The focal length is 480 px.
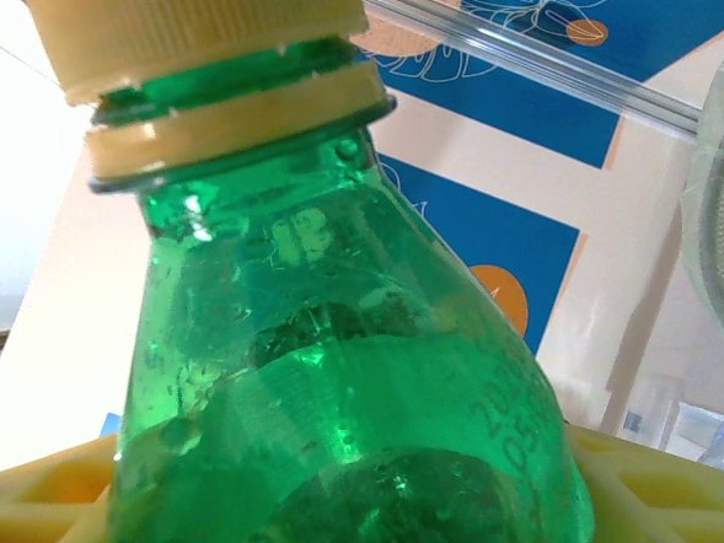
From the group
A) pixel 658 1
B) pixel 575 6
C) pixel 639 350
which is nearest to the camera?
pixel 658 1

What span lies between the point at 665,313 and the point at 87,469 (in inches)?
31.54

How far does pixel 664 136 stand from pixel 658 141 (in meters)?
0.01

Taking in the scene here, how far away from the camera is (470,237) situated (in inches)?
30.76

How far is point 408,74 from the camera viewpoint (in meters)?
0.78

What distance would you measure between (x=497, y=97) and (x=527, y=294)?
12.85 inches

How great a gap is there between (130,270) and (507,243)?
1.829 feet

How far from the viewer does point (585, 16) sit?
25.98 inches

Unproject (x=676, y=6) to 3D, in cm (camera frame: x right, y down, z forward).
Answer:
(39.1, -32.9, 58.4)

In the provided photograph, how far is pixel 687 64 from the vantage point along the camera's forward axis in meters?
0.68

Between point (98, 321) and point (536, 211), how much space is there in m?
0.66

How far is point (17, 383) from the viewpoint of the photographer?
60.6 cm

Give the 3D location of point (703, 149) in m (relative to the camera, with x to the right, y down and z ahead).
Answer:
(0.209, -0.075, 0.288)

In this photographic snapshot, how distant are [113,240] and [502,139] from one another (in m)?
0.60

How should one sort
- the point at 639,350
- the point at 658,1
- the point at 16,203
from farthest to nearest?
the point at 16,203 > the point at 639,350 > the point at 658,1

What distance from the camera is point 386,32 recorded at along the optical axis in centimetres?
77.5

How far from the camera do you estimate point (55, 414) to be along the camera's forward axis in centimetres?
60.7

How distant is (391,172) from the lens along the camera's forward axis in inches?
30.61

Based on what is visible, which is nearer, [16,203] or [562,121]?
[562,121]

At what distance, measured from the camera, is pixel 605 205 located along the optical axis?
31.16 inches

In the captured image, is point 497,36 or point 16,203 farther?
point 16,203

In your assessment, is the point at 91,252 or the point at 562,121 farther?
the point at 562,121

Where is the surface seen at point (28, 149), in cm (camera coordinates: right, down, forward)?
(-64.3, -23.6, 93.2)
